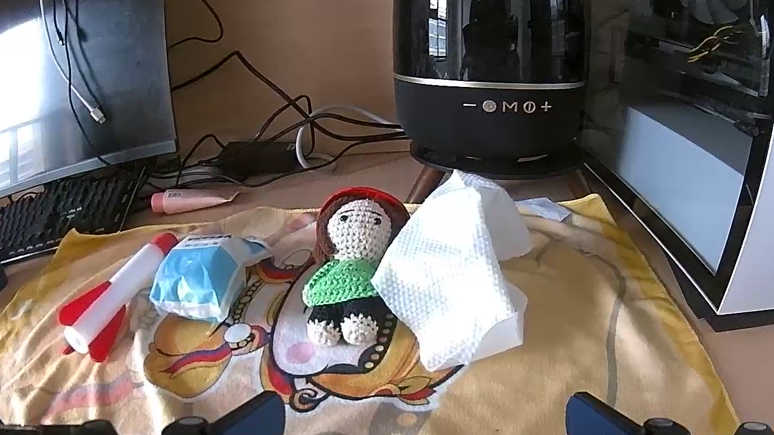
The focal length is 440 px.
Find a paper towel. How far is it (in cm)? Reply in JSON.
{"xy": [440, 280], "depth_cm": 27.7}
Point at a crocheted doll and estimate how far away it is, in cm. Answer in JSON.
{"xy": [359, 221], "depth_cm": 31.6}
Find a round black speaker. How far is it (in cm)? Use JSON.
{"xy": [489, 28], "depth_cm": 34.3}
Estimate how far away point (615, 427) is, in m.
0.092
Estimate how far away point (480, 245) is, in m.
0.272
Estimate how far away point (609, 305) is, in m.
0.309
